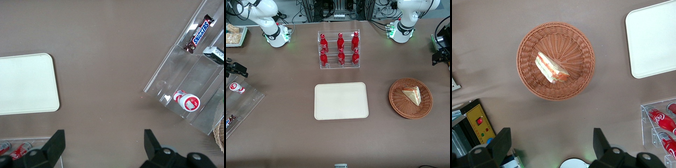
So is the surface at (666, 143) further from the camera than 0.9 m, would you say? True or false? false
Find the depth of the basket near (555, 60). Estimated at 0.56 m.
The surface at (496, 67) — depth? Depth: 0.58 m.
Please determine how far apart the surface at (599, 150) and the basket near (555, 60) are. About 0.47 m.
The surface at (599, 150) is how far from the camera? Its depth is about 0.12 m.
